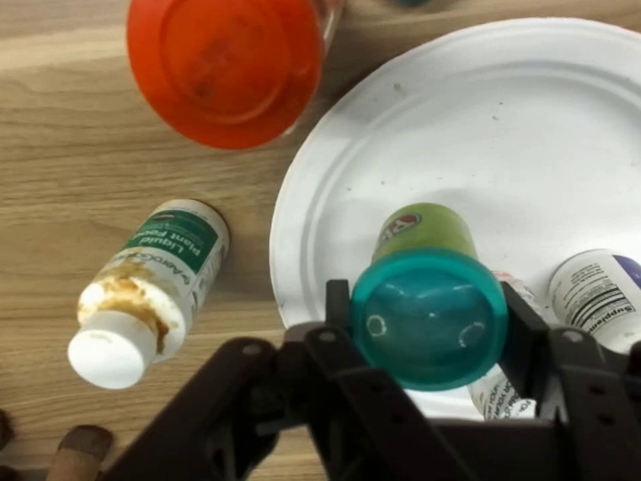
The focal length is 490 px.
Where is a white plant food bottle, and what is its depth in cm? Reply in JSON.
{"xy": [142, 299], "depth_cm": 17.9}
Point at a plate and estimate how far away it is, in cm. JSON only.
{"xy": [545, 124], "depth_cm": 21.4}
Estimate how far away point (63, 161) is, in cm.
23.8
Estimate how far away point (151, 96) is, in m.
0.11
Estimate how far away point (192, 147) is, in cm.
23.1
